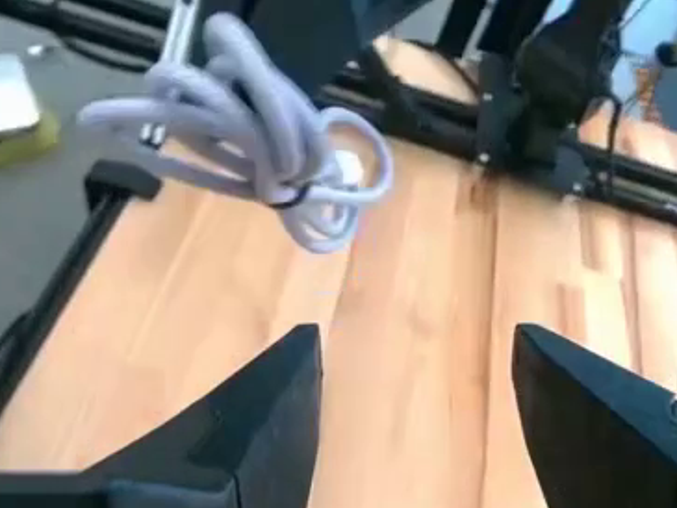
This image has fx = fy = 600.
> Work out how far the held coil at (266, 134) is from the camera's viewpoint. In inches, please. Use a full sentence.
In this image, the depth of the held coil at (266, 134) is roughly 4.0 inches.
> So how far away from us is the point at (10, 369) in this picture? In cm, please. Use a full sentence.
From where the picture was taken, the point at (10, 369) is about 41.9 centimeters away.
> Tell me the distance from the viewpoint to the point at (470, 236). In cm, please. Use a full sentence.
From the lens, the point at (470, 236) is about 58.4 centimeters away.
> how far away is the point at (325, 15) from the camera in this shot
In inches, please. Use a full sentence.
Relative to the camera, the point at (325, 15) sits at a depth of 4.5 inches.
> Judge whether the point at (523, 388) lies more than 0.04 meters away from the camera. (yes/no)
yes
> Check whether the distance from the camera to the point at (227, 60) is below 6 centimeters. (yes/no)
no
